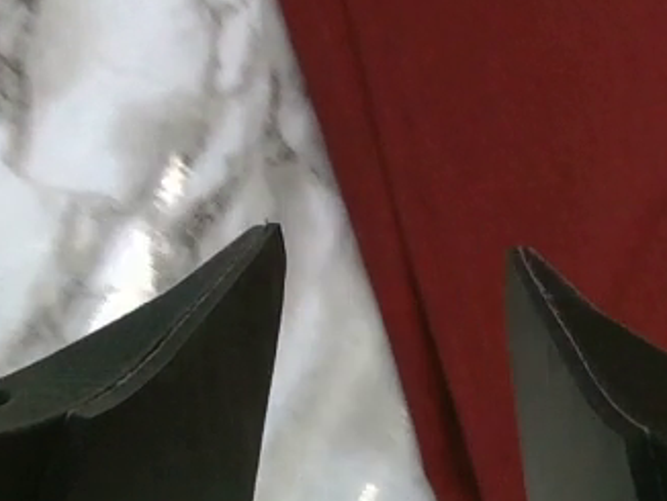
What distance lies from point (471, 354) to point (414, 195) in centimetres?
5.2

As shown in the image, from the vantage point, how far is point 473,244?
23.8 cm

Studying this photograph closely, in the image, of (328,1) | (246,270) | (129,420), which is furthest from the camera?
(328,1)

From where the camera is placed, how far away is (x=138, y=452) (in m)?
0.084

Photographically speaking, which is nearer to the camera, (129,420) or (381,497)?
(129,420)

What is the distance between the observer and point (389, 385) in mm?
249

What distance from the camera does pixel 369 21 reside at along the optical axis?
22.5 centimetres

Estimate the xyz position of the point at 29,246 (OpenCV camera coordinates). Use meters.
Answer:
(-0.084, -0.002, 0.234)

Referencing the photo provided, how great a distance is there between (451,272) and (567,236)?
0.125 ft

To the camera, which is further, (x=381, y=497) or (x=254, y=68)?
(x=381, y=497)

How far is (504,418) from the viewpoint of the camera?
0.247 meters

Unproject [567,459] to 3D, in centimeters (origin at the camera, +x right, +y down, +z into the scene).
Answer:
(2.4, 2.1, 8.3)

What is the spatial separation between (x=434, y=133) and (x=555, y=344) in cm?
14.4

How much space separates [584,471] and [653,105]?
189mm

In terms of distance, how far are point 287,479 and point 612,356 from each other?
176mm

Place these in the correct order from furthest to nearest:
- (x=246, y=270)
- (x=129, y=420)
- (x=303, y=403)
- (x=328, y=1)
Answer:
(x=303, y=403)
(x=328, y=1)
(x=246, y=270)
(x=129, y=420)

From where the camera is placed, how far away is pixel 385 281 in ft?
0.782

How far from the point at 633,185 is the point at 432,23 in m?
0.080

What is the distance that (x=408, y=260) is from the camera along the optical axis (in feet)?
0.782

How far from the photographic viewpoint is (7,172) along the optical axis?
0.755 feet

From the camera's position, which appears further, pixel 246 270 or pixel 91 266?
pixel 91 266

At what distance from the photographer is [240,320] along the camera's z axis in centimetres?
12.6

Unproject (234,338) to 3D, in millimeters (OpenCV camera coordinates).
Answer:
(-14, 13, 122)
